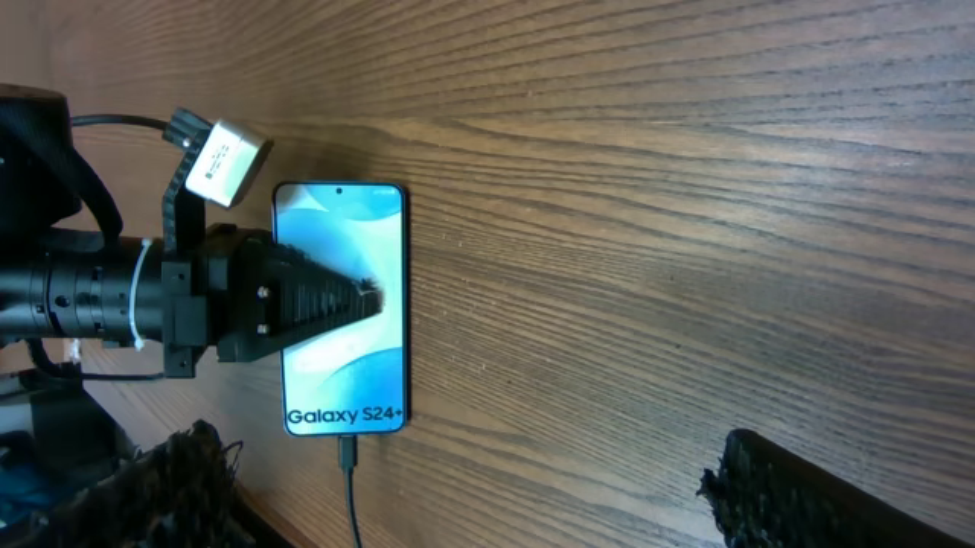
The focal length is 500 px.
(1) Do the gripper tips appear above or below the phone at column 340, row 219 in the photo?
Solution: below
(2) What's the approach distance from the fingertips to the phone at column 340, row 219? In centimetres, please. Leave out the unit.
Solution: 20.4
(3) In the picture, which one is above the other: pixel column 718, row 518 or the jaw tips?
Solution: the jaw tips
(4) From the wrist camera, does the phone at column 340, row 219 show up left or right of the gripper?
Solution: left
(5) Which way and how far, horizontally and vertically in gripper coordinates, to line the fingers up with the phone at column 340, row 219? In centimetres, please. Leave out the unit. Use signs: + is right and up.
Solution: -8.5, -2.1
